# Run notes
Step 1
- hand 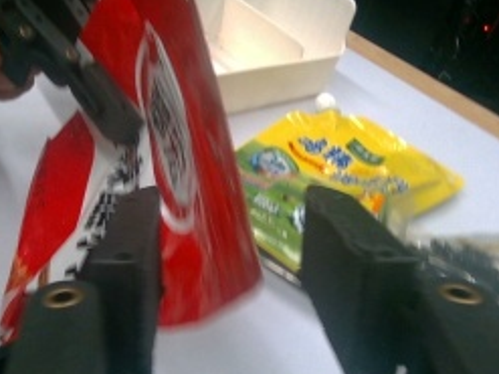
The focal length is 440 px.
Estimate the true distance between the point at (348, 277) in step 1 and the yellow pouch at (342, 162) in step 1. 29.1 cm
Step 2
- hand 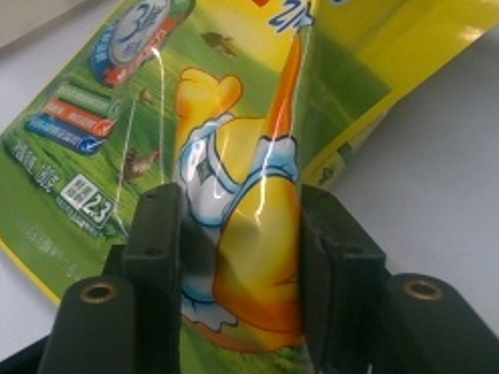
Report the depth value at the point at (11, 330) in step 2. 11.8 cm
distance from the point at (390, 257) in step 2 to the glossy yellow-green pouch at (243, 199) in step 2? 5.5 cm
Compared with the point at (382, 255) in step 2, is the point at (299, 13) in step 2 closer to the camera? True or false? false
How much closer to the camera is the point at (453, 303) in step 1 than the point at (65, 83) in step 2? 7.4 cm
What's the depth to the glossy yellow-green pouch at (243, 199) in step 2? 8.1 cm
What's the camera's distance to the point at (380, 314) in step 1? 7.7 cm
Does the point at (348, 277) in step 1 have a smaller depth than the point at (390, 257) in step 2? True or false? true
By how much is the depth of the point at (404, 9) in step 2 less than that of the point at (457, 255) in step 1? 18.9 cm
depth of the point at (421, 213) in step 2 12.4 cm
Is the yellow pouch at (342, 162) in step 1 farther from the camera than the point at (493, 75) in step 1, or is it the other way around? the point at (493, 75) in step 1
